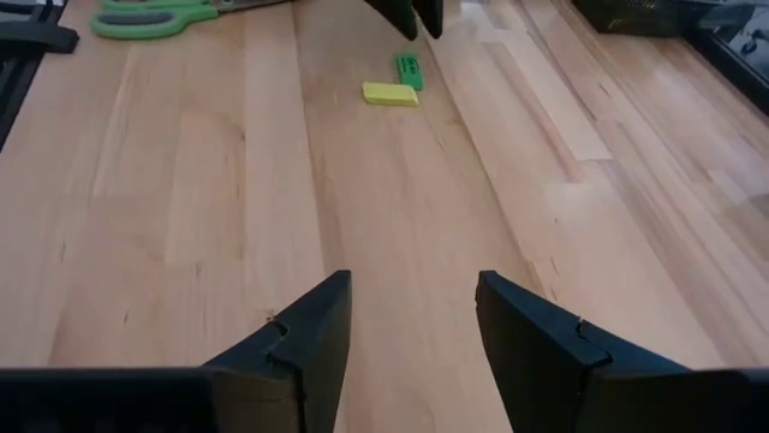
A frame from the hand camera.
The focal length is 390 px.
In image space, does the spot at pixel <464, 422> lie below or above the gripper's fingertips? below
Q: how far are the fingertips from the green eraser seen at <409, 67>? approx 30.4 centimeters
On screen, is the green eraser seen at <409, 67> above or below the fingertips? above
